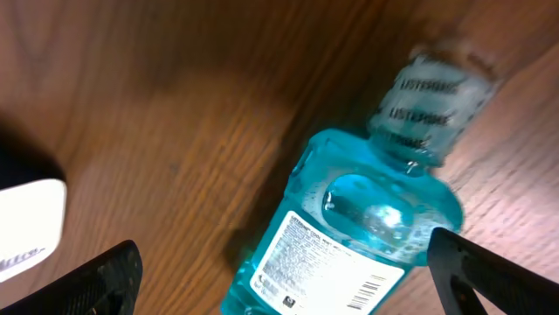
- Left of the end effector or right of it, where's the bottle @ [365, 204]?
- Right
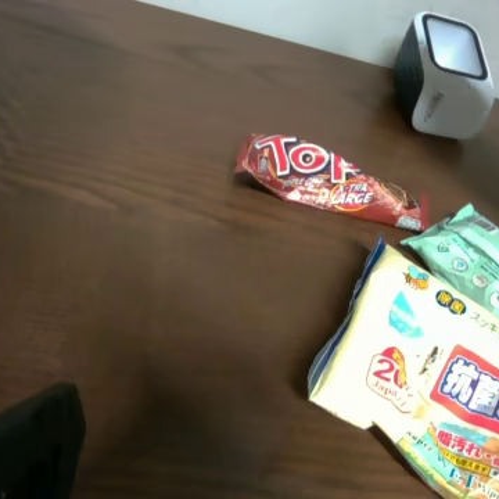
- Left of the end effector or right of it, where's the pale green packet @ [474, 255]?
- Right
